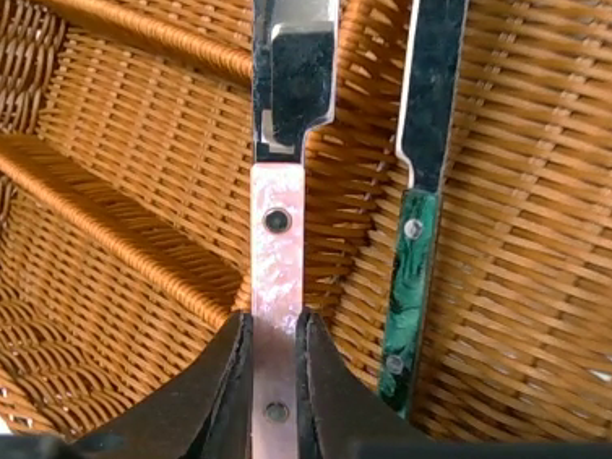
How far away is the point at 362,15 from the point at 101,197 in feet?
0.57

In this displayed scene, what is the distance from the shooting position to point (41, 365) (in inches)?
12.69

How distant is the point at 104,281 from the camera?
1.112 feet

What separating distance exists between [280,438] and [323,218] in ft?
0.30

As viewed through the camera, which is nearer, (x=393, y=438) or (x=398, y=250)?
(x=393, y=438)

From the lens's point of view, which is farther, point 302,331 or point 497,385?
point 497,385

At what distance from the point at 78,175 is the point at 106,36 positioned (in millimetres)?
81

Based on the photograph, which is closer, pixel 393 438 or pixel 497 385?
pixel 393 438

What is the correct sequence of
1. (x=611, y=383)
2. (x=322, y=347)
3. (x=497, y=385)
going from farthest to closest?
(x=497, y=385) → (x=611, y=383) → (x=322, y=347)

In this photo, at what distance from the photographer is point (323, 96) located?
128mm

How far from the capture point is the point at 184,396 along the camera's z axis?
9.3cm

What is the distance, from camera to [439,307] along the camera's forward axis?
219mm

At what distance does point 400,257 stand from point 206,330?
122mm

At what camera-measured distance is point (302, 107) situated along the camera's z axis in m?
0.13

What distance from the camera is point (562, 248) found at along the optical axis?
0.643ft

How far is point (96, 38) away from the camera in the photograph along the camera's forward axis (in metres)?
0.37

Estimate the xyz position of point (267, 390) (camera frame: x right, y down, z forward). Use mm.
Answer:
(-9, 35, 138)

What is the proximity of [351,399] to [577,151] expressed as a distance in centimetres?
14.1

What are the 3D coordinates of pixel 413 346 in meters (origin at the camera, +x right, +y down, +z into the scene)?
(0.035, 0.038, 0.205)

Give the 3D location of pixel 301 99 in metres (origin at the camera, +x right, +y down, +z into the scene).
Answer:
(-0.001, -0.026, 0.128)

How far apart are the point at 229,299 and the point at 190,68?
0.13 m

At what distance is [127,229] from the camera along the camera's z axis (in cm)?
27.5

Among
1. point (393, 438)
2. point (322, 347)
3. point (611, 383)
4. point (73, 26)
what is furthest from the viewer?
point (73, 26)
